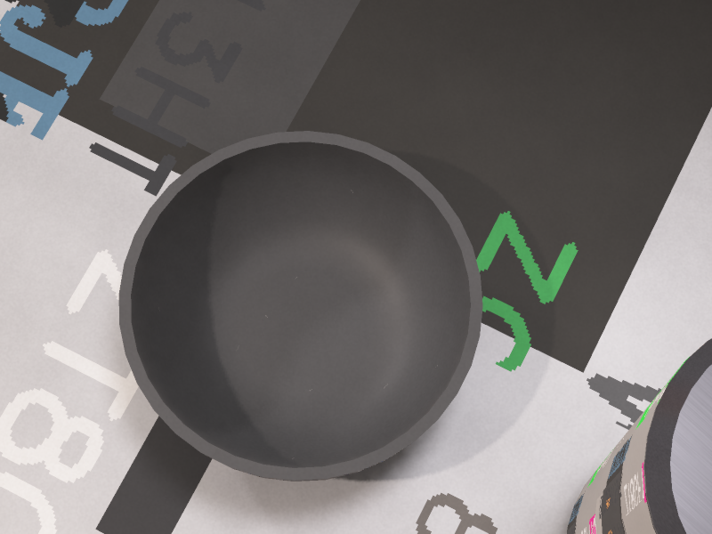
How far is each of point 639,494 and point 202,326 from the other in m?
0.154

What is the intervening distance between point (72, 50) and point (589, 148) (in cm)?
14.7

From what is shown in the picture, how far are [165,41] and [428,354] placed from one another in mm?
119

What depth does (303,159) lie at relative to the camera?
0.435m

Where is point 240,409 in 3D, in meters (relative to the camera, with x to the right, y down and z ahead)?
(-0.030, 0.037, 0.432)

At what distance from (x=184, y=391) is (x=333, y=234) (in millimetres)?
59

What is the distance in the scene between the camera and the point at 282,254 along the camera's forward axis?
0.447 meters

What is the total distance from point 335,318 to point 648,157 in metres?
0.098

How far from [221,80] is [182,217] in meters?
0.053

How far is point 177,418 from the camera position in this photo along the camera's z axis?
40.5cm

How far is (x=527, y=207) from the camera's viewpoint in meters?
0.456

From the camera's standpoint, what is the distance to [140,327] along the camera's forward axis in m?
0.420

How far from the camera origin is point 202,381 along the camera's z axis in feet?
1.418

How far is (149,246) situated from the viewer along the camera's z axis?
0.423m

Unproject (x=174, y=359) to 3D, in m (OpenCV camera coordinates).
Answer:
(-0.047, 0.024, 0.429)

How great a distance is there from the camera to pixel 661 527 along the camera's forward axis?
31.1 cm

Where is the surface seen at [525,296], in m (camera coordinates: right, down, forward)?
(0.045, 0.008, 0.448)

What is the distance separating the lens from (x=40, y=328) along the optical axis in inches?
17.47
